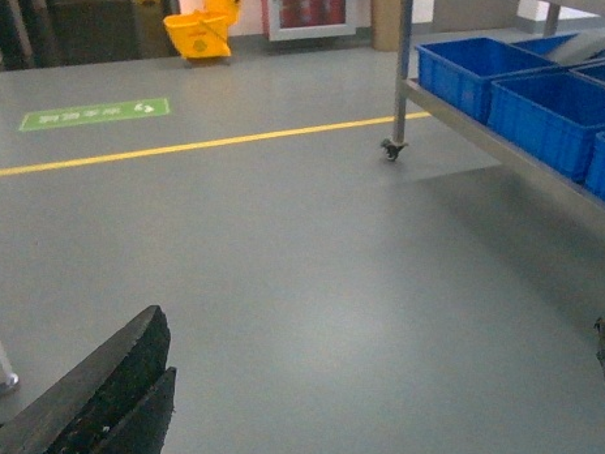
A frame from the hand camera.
depth from camera for the spot at <65, 437>
In cm, please. Answer in JSON.
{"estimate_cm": 7}
I want to know how far the spot at <510, 129> is from the camera. In cm, please. Answer in JSON.
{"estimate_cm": 164}
If you measured from the camera, would the spot at <556, 161> or the spot at <458, 67> be closer? Answer in JSON.
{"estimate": "spot at <556, 161>"}
